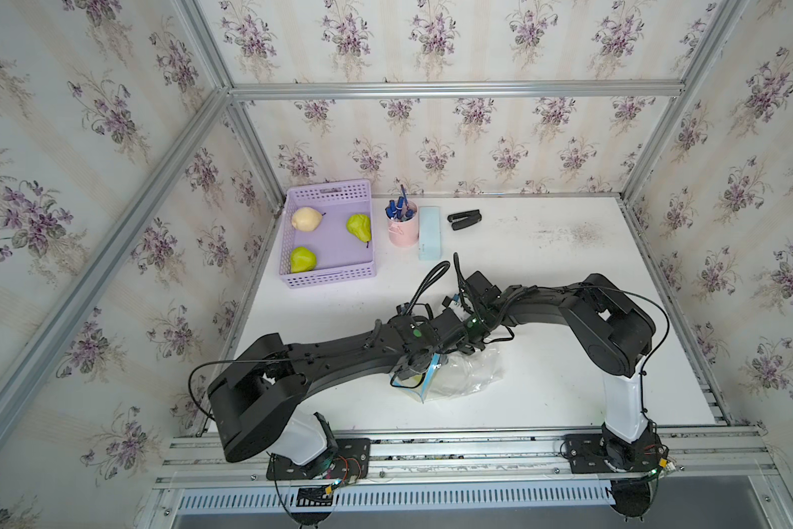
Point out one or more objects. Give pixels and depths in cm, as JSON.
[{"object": "black stapler", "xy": [465, 218], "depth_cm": 113.4}, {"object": "blue pens bundle", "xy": [401, 210], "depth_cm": 107.5}]
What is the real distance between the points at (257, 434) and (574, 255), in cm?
91.5
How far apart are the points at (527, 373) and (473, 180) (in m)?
0.637
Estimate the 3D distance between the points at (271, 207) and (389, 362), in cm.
89.0
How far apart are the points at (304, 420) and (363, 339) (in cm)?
17.8
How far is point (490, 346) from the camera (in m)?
0.867
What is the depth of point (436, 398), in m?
0.731
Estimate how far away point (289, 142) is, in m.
1.099
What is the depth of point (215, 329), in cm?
94.0
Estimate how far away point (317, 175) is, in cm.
119.7
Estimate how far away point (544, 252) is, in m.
1.097
